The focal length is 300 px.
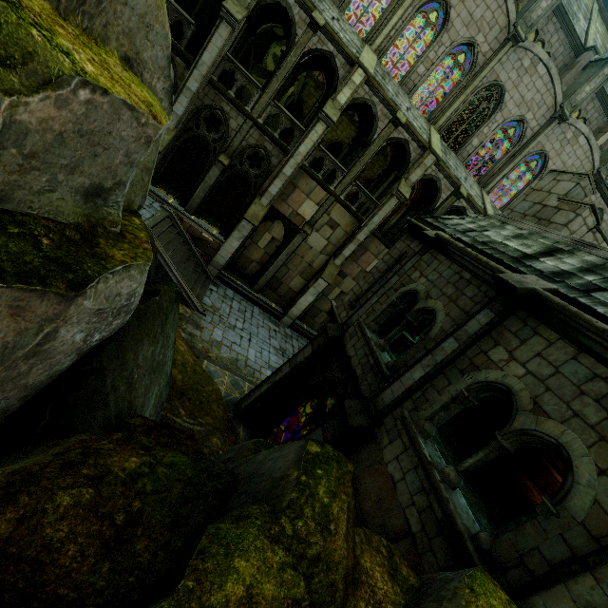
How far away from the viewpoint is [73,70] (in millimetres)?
2236

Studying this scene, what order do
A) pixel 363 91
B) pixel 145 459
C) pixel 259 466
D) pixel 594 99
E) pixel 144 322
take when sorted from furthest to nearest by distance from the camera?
pixel 594 99 > pixel 363 91 > pixel 144 322 > pixel 259 466 > pixel 145 459

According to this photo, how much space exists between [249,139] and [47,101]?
16.4 metres

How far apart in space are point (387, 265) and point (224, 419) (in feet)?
26.5

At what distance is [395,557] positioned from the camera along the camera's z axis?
12.1 ft

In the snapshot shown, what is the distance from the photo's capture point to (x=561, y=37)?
69.2ft

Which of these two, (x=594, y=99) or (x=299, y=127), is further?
(x=594, y=99)

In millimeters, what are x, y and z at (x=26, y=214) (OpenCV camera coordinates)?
(-2323, -750, 2541)

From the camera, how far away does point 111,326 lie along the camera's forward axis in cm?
362

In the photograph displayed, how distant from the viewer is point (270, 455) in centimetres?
390

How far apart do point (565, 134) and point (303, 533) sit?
2903 cm

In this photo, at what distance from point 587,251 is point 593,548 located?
5839 mm

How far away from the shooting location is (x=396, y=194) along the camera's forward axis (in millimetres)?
18078

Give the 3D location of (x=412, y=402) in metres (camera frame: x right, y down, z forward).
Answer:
(2.35, 2.12, 6.55)

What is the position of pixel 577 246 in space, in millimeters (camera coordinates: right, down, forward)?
(6205, -1306, 6906)

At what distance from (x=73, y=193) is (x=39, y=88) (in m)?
0.86

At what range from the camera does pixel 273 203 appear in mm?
18375

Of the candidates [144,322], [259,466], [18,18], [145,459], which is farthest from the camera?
[144,322]

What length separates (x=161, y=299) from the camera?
5.95 meters

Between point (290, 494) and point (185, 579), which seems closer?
point (185, 579)

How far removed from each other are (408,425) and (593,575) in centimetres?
302

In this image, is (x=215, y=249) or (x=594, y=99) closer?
(x=215, y=249)

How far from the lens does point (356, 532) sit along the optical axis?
11.6 feet
